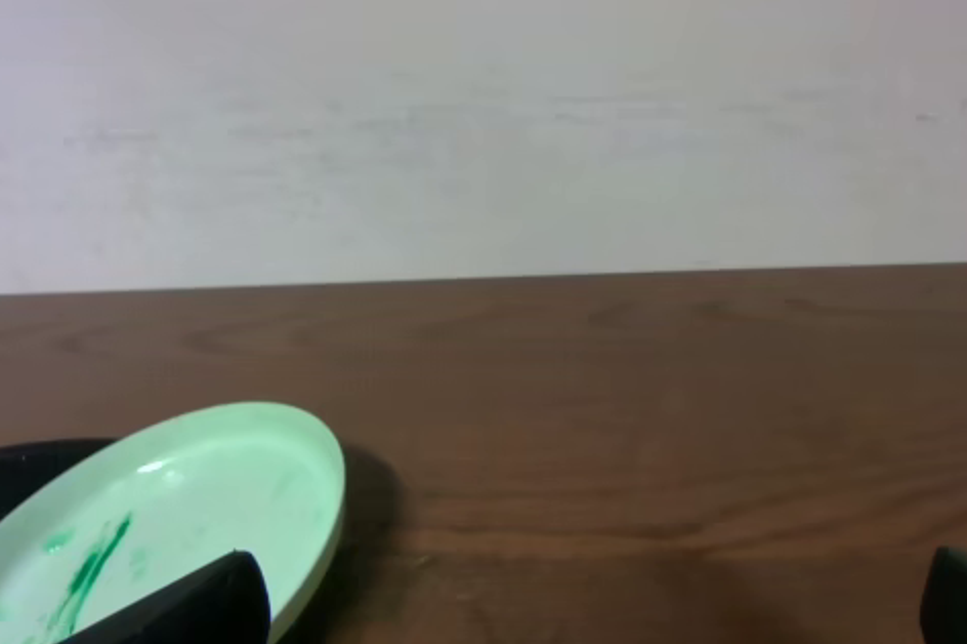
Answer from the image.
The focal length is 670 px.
required lateral move for the plate at pixel 138,542: Left.
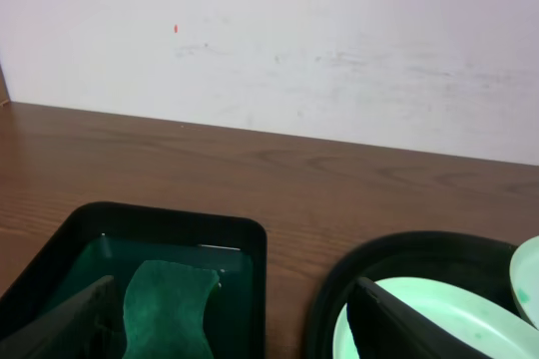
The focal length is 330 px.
required lateral move for the green sponge at pixel 167,309: Left.
